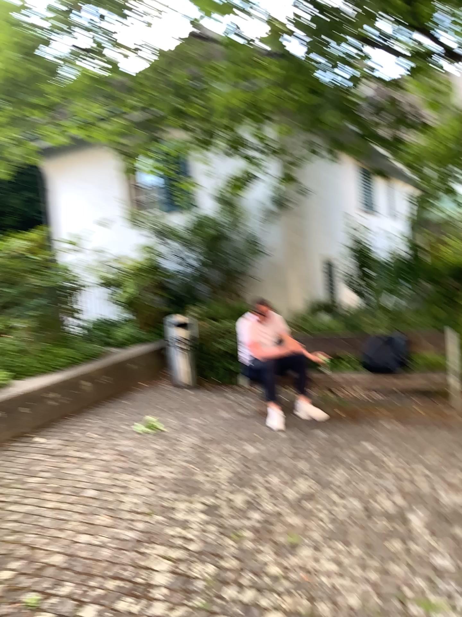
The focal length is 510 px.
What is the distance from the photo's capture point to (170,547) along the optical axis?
2486mm

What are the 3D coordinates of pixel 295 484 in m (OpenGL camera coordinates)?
(0.40, -1.09, -3.06)

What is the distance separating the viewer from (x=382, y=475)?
122 inches

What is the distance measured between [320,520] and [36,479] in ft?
6.42

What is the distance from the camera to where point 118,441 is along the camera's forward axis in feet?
13.4

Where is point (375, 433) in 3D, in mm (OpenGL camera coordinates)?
(1077, -976, -3787)

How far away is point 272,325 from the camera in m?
4.84

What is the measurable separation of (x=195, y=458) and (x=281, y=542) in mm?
1280

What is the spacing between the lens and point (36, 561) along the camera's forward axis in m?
2.46

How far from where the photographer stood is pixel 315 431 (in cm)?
395

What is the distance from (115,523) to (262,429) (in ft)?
5.34

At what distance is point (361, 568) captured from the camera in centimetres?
219

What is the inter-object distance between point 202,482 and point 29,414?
2.29 metres

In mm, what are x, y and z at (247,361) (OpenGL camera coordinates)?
(166, -551, -4727)

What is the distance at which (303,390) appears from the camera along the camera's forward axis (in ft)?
15.9

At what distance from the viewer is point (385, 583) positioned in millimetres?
2078
